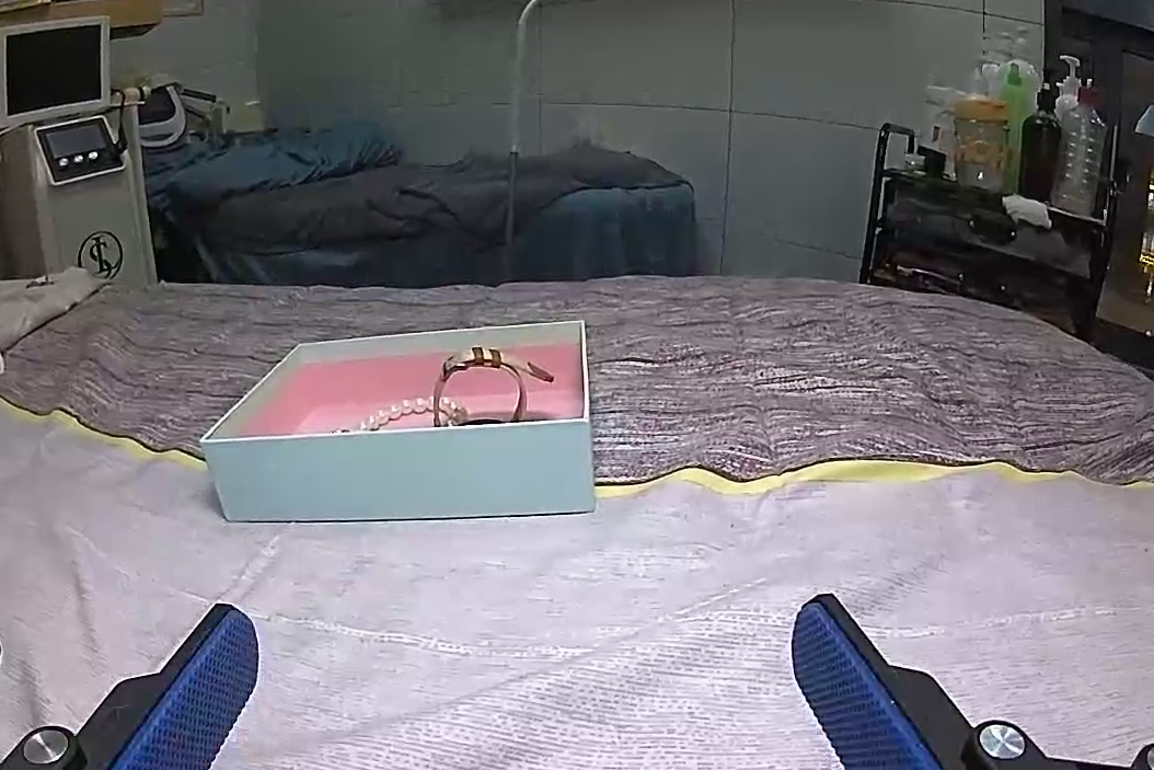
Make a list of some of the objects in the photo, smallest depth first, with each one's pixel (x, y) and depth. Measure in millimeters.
1. light blue box: [526, 468], 308 mm
2. plastic pump bottle: [1042, 133], 667 mm
3. plastic pump bottle: [1017, 94], 711 mm
4. black storage cart: [926, 230], 775 mm

